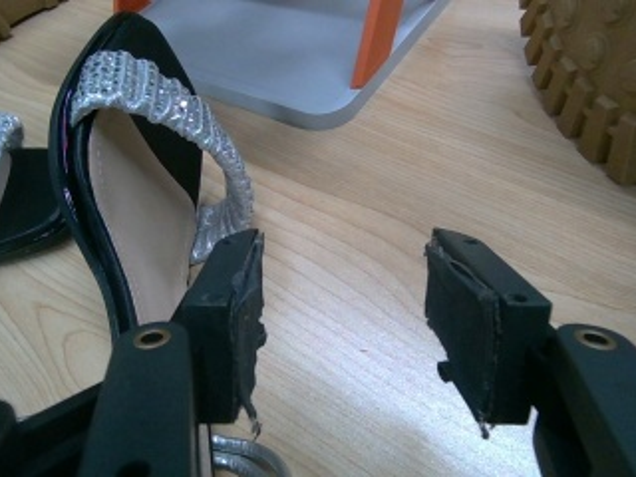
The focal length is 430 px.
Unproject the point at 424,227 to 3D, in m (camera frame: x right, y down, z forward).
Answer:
(0.052, -0.005, 0.211)

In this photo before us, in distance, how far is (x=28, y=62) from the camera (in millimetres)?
369

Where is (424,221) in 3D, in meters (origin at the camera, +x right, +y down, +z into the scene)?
(0.052, -0.008, 0.213)

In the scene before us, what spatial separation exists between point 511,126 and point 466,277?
186 mm

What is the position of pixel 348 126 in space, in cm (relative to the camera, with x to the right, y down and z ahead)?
(1.8, -6.7, 26.0)

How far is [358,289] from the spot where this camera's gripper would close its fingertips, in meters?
0.086

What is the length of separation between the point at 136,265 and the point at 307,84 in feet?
0.547

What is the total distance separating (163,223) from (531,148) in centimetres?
19.0

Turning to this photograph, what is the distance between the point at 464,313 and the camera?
85 mm

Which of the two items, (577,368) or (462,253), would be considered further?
(462,253)

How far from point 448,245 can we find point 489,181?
0.458ft

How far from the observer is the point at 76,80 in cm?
15.7

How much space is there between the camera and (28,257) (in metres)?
0.238

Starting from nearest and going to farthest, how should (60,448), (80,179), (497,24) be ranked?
1. (60,448)
2. (80,179)
3. (497,24)

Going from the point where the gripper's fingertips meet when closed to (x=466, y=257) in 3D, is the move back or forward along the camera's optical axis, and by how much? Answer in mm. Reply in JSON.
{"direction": "back", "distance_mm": 23}

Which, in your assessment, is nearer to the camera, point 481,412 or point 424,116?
point 481,412

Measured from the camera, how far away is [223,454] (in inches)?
6.41

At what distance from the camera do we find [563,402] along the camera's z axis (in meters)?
0.065

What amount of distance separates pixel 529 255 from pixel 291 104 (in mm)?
158

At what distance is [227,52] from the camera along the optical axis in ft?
1.023

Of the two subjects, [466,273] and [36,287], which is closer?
[466,273]

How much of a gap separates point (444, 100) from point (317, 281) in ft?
0.459

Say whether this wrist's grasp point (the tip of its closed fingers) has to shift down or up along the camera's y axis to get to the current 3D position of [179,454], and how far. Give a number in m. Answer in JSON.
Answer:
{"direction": "down", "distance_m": 0.016}

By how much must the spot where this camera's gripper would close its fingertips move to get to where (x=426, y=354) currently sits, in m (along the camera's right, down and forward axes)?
(0.037, 0.039, 0.063)

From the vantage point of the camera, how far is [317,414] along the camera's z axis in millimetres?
169

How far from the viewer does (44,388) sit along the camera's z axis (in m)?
0.191

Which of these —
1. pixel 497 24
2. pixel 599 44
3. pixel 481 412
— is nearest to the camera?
pixel 481 412
